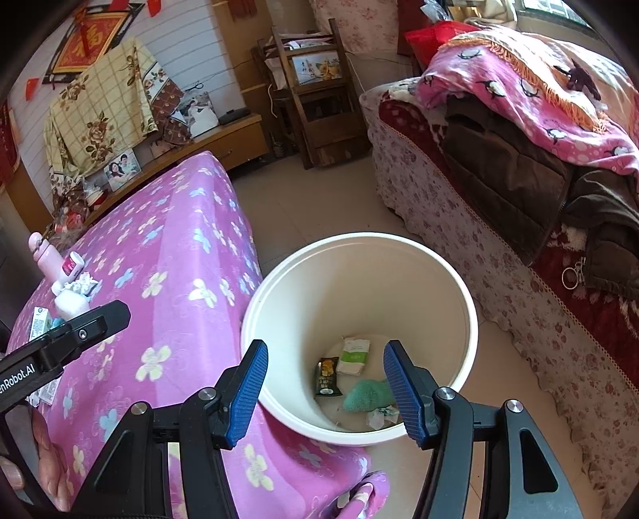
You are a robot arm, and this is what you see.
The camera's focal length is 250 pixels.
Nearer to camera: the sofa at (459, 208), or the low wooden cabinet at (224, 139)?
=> The nearer one is the sofa.
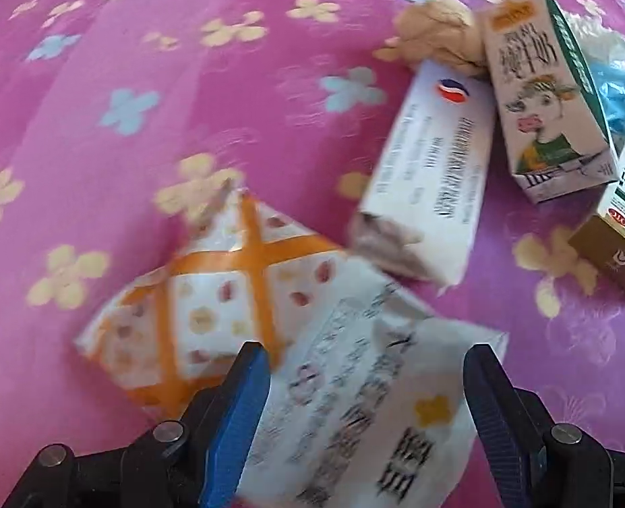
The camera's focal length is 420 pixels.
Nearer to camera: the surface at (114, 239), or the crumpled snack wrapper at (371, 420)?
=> The nearer one is the crumpled snack wrapper at (371, 420).
